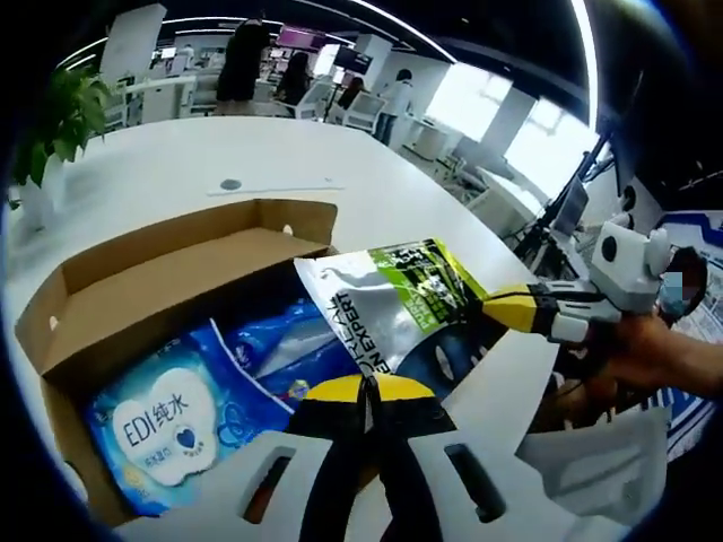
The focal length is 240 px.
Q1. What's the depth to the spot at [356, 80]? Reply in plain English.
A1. The spot at [356, 80] sits about 2612 mm away.

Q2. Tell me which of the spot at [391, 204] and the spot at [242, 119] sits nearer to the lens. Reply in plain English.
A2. The spot at [391, 204] is the nearer one.

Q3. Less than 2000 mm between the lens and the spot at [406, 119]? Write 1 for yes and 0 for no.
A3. 0

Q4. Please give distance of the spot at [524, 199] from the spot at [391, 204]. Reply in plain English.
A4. Around 2210 mm, point to point.

